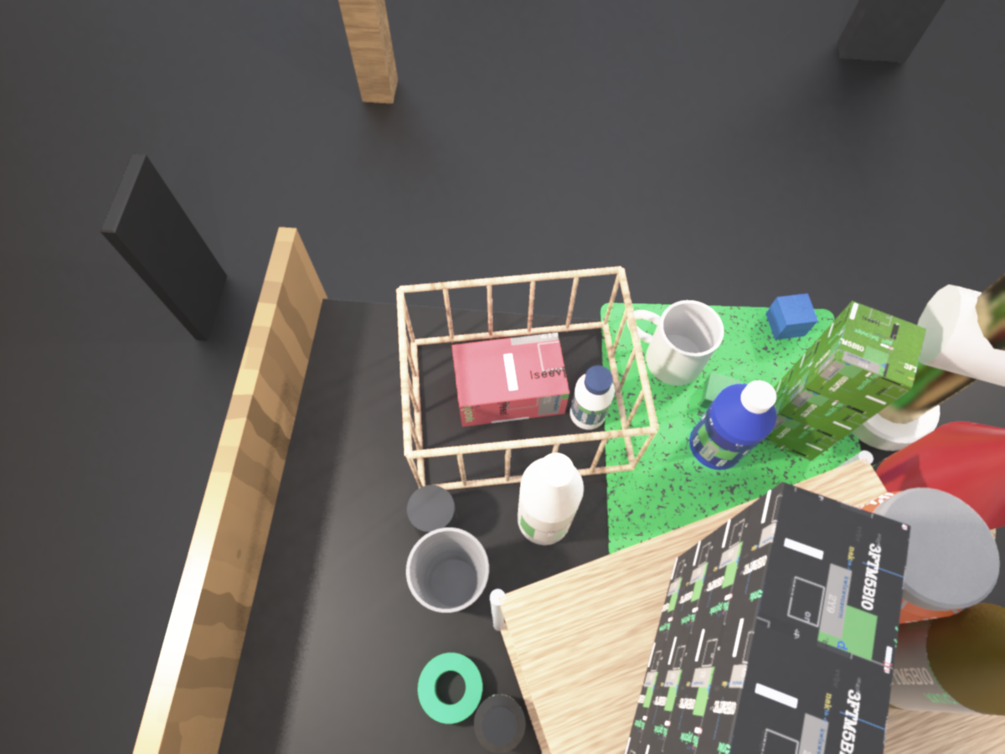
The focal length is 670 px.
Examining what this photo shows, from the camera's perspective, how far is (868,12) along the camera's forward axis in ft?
7.257

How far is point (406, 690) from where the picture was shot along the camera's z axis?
0.687 m

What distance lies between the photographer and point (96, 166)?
217.1cm

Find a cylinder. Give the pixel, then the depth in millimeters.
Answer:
(431, 509), 706 millimeters

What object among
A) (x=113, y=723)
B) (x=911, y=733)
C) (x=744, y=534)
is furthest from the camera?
(x=113, y=723)

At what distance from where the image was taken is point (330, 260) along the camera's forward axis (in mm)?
2020

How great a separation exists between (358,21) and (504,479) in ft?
5.785

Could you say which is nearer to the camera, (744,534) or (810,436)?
(744,534)

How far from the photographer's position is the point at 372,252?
6.667 feet

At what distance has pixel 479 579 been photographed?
0.697 m

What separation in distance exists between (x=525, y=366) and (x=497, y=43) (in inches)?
79.77

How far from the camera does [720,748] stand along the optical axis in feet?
0.880

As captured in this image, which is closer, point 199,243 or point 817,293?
point 199,243

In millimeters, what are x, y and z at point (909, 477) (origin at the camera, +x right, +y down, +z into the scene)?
(341, 84, 560)

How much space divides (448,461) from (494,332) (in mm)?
176

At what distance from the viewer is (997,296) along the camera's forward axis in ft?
1.911

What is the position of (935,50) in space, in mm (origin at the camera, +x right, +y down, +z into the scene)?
(1553, -1169, 2399)

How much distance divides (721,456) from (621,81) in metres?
1.951
